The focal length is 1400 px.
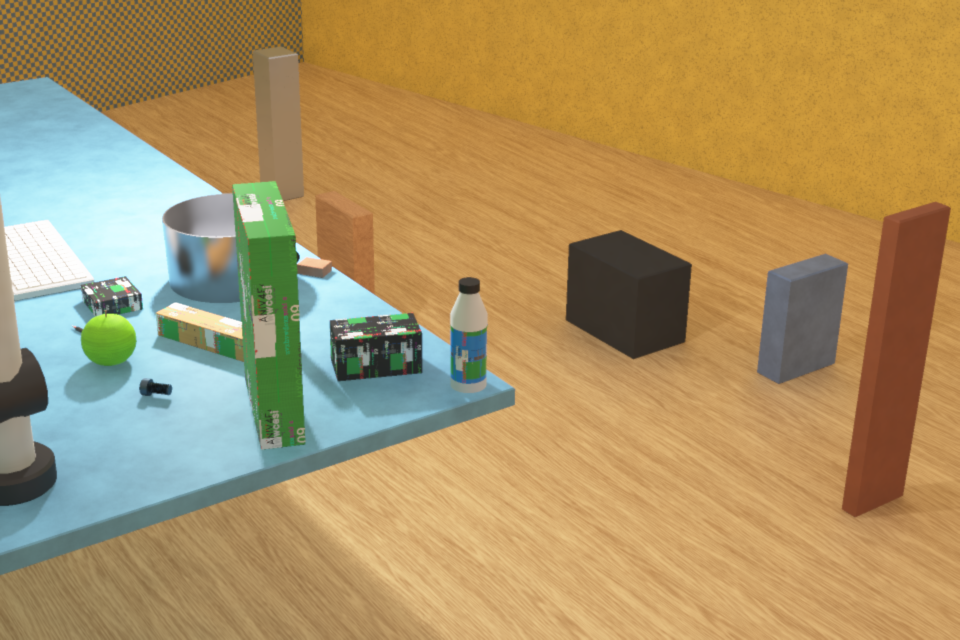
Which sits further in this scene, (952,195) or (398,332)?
(952,195)

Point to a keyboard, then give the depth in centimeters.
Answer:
(42, 262), 235.1 centimeters

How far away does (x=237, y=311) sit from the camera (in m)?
2.225

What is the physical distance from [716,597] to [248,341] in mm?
1378

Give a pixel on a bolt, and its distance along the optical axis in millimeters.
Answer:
(154, 387), 1957 millimeters

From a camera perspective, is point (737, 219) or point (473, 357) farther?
point (737, 219)

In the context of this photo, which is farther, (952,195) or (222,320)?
(952,195)

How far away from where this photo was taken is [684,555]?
299.5 cm

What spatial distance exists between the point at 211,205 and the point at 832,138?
2.996 metres

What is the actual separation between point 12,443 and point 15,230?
88.4 centimetres

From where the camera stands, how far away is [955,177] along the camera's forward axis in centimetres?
456.8

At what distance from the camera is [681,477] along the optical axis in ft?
10.762

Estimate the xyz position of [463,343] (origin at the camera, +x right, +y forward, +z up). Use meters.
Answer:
(-0.023, 1.955, -0.033)

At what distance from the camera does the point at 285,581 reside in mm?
2893

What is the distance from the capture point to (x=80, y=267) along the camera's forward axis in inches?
92.17

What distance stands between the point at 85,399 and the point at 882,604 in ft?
5.573

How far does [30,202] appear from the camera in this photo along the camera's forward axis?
8.707ft

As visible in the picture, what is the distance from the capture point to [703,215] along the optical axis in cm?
483.0

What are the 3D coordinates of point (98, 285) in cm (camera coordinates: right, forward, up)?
(-61.0, 224.0, 5.5)
